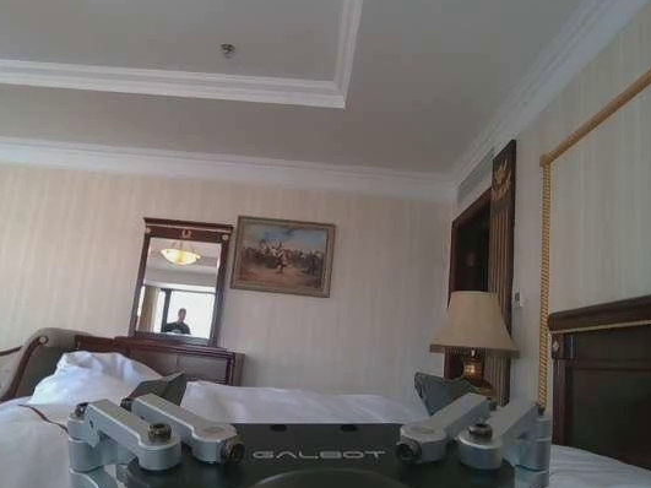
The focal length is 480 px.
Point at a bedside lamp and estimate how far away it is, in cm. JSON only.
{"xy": [473, 332], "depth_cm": 232.1}
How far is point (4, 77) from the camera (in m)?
3.139
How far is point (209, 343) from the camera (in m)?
3.735
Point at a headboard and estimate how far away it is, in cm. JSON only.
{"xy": [612, 348], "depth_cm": 161.6}
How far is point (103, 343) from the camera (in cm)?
334.3
